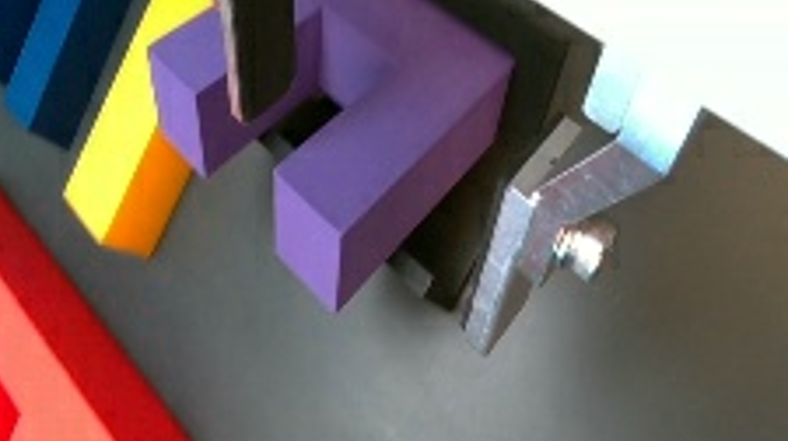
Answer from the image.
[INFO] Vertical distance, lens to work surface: 24.5cm
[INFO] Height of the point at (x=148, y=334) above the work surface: 0.0cm
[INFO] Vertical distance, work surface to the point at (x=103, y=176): 3.7cm
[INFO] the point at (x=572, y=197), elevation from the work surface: 13.8cm
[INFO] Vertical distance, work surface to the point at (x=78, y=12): 2.8cm
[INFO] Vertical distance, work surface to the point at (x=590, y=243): 13.0cm
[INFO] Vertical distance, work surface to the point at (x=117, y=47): 0.0cm
